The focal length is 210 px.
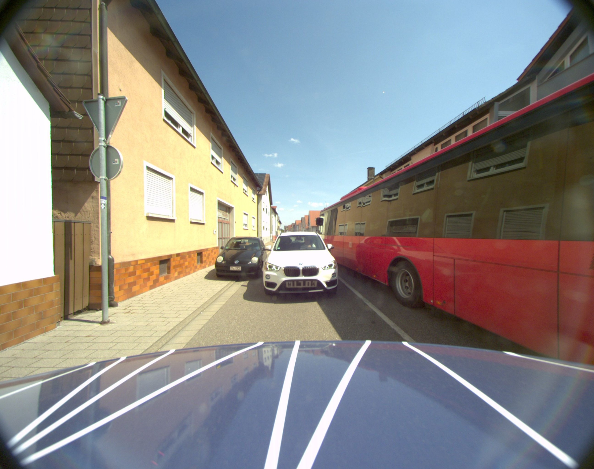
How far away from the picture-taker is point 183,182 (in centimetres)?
746

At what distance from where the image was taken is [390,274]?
4.68 m

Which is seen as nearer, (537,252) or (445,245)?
(537,252)

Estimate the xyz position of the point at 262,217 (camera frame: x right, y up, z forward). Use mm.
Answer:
(-4827, 2575, 28137)

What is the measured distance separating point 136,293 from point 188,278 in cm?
258

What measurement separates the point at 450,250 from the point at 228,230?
12537mm

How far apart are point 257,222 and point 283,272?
2008 centimetres

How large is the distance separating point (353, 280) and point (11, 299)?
7462 mm

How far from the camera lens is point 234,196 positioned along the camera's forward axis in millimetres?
14021

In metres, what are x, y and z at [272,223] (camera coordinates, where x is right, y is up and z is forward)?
(-5.73, 2.90, 45.84)

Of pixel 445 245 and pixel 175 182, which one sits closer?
pixel 445 245

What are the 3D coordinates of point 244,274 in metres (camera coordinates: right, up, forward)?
(-1.73, -1.21, 6.66)

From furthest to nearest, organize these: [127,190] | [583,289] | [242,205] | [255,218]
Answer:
[255,218] > [242,205] > [127,190] > [583,289]

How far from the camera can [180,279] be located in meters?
6.99

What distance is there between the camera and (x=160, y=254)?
6.07 meters

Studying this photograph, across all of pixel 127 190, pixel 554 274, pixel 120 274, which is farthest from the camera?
pixel 127 190

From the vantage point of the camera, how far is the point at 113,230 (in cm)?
440

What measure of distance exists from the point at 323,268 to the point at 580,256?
3.53 meters

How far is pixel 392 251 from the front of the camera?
459cm

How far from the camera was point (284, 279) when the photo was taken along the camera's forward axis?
459 centimetres

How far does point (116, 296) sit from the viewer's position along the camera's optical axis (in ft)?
14.5

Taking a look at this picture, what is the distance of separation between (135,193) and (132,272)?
1904mm
